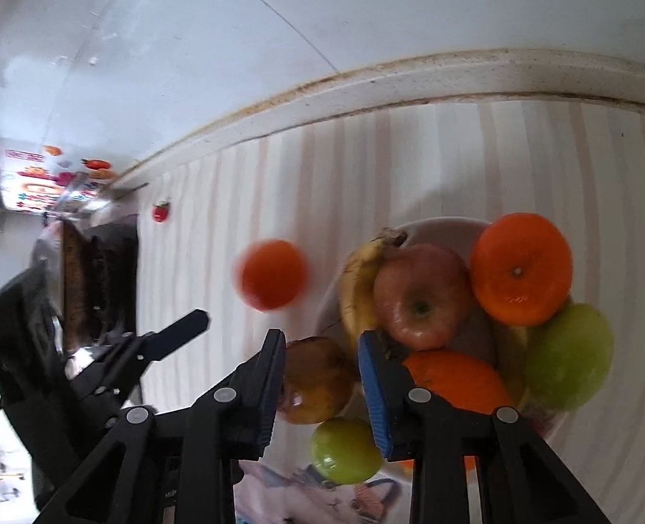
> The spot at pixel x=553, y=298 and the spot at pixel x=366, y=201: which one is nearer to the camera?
the spot at pixel x=553, y=298
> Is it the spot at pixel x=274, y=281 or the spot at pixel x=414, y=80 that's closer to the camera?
the spot at pixel x=414, y=80
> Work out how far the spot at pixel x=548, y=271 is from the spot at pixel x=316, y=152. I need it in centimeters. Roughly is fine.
approximately 24 cm
